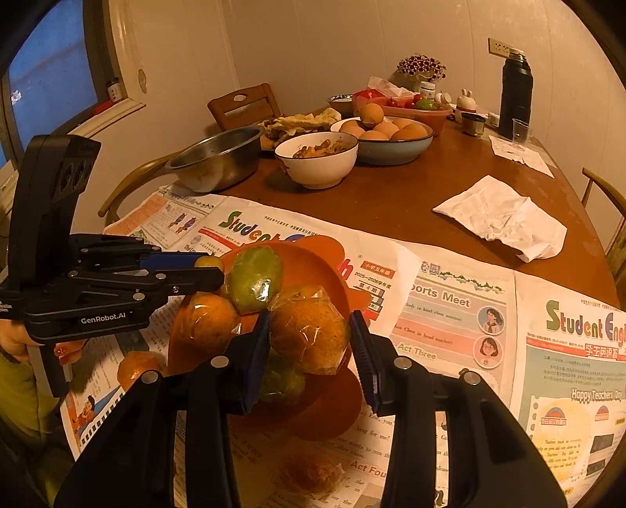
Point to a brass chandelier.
I can't tell, because I don't see any brass chandelier.
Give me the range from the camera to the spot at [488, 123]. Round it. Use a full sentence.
The distance from the camera to the spot at [488, 123] is 53cm.
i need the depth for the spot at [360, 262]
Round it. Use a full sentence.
The distance from the camera to the spot at [360, 262] is 20cm.
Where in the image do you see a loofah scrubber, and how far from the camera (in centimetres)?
I'd need a view that shows the loofah scrubber, and this one doesn't.
